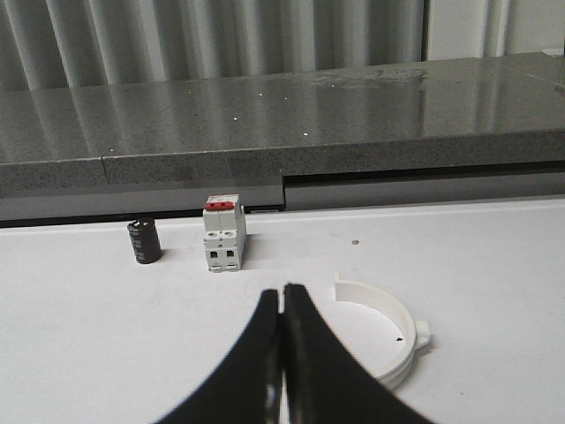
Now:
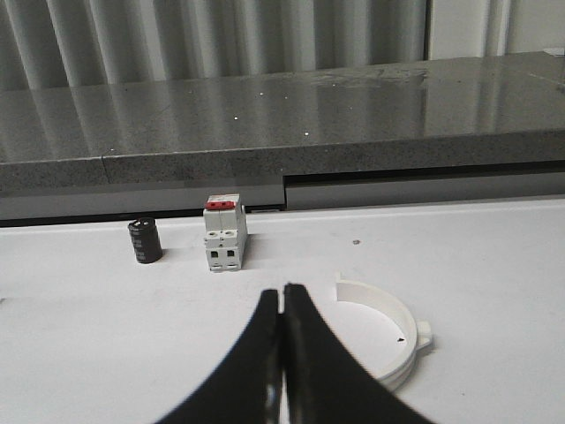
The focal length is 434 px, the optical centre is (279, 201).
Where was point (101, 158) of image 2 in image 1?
[100, 159]
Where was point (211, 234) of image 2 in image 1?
[210, 234]
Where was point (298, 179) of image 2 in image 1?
[298, 180]
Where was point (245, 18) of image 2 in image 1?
[245, 19]
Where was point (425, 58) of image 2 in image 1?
[423, 59]
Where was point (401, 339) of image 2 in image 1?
[399, 339]
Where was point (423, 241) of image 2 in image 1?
[422, 241]
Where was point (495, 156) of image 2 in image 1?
[494, 157]
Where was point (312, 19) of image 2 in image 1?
[312, 20]
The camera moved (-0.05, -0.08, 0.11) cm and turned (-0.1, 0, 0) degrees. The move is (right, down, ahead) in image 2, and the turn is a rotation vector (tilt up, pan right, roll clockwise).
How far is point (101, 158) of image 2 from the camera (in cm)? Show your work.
Match in image 1: (100, 159)
Lens distortion: small
With the camera's turn undone = (100, 159) rotated by (0.1, 0, 0) degrees = (100, 158)
Disparity in x = 100 - 101 = -1 px, too small to triangulate
Depth by eye ≈ 55.4 cm
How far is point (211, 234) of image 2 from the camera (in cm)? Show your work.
Match in image 1: (210, 234)
Lens distortion: small
With the camera's turn undone = (210, 234) rotated by (0.1, 0, 0) degrees = (210, 233)
Disparity in x = 210 - 211 = -1 px, too small to triangulate
Depth by eye ≈ 46.8 cm
